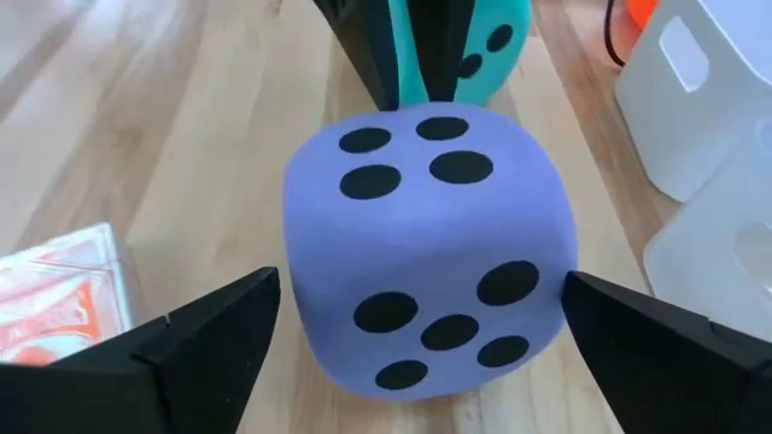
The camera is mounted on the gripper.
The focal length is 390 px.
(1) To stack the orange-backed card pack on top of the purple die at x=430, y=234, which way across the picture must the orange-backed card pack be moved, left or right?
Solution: Right
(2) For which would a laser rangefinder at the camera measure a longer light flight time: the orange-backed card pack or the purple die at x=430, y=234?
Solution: The orange-backed card pack
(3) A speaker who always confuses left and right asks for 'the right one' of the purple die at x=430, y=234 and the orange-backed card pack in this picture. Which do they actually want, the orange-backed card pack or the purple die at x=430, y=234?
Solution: The orange-backed card pack
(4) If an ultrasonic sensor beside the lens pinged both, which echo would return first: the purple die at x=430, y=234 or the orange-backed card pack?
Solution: The purple die
